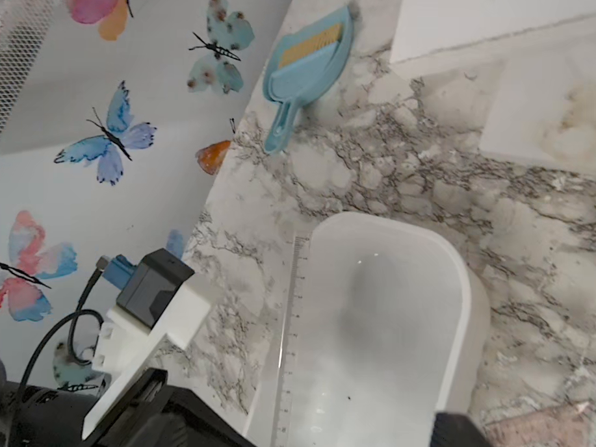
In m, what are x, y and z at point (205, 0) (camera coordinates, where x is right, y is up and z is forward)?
(-0.141, 0.317, 0.646)

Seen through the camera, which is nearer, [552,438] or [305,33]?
[552,438]

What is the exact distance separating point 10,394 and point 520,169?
14.23 inches

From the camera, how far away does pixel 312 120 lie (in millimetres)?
539

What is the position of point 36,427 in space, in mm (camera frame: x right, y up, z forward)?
(-129, -93, 221)

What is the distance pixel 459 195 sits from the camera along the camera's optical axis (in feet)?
1.24

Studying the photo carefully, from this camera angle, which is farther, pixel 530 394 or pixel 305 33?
pixel 305 33

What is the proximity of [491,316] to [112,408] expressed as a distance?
26.2 cm

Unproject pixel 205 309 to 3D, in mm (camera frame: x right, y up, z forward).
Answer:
(-45, -39, 217)

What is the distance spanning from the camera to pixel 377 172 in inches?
17.60

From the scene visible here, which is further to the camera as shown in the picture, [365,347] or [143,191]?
[143,191]

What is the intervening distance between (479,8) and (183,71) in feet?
1.74

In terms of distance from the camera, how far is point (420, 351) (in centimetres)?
36.2

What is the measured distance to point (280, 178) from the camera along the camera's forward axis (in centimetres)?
55.3

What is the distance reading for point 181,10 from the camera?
2.065 ft

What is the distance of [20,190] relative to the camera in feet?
1.90

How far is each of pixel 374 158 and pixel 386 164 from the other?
1.8cm

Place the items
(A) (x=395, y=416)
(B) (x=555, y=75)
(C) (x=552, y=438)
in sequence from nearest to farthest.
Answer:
(C) (x=552, y=438), (B) (x=555, y=75), (A) (x=395, y=416)

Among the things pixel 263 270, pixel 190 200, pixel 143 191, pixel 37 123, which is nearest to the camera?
pixel 263 270

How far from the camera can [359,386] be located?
0.39m

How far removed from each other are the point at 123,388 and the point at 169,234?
0.52m

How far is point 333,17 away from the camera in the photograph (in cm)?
55.4

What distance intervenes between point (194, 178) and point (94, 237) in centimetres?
17.2
